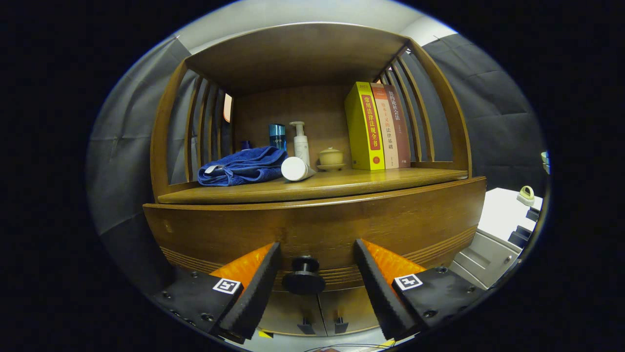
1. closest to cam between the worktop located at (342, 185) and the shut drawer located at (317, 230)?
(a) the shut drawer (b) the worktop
a
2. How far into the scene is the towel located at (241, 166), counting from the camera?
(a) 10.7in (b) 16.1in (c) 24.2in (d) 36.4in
a
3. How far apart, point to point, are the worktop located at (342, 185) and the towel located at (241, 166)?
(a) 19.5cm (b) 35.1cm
a
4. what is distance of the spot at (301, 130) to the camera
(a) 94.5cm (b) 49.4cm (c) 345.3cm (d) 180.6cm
b
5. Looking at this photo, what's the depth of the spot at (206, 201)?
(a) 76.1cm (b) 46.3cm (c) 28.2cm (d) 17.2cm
d
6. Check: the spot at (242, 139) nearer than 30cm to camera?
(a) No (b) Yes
a
